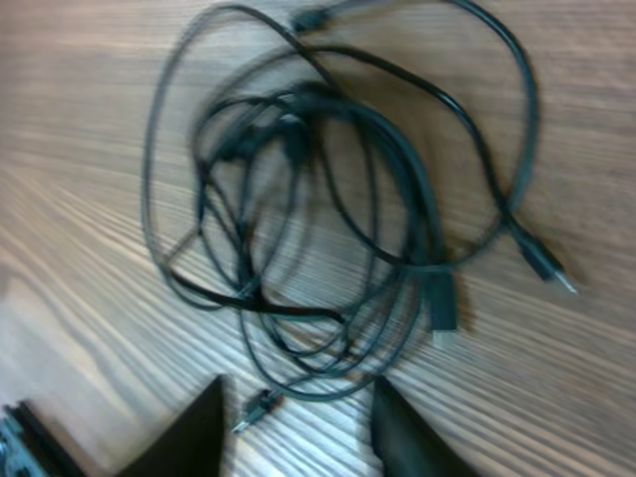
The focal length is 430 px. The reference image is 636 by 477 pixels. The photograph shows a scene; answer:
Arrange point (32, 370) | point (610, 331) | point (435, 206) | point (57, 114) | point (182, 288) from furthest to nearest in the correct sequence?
point (32, 370) → point (57, 114) → point (182, 288) → point (435, 206) → point (610, 331)

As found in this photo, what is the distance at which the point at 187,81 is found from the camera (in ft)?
0.913

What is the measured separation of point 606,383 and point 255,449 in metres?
0.184

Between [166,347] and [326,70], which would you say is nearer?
[326,70]

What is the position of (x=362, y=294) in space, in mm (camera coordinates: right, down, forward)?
(21, 27, 208)

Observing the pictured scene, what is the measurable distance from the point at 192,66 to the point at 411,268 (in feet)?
0.638

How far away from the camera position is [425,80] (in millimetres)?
189

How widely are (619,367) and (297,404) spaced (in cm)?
14.8

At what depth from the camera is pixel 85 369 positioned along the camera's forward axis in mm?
361

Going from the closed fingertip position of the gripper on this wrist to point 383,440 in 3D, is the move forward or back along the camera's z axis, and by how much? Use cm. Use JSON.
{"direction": "back", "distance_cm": 1.7}

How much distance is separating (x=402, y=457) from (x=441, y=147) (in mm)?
146

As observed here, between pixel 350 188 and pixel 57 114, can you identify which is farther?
pixel 57 114

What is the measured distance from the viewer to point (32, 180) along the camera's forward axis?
0.413 meters

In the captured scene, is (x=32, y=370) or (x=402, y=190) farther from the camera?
(x=32, y=370)

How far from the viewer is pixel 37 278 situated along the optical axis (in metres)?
0.409

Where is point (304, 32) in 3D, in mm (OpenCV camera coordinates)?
(-7, -108, 225)

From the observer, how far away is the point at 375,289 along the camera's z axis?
7.95 inches

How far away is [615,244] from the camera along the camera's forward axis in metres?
0.152

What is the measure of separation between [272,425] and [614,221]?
7.61 inches

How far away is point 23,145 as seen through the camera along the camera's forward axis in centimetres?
42.4

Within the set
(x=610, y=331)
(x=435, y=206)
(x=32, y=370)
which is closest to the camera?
(x=610, y=331)

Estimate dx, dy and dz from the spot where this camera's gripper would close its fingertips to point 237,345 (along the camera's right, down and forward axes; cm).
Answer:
(-4.5, 3.0, 16.2)

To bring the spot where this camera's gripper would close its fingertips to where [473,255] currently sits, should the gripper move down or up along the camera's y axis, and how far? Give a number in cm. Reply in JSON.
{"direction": "up", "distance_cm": 2.8}

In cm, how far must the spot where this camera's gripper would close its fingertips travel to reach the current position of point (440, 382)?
11.2

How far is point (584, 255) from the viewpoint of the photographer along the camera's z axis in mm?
157

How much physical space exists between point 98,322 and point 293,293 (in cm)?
20.6

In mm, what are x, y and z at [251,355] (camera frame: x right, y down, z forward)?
(-39, 68, 249)
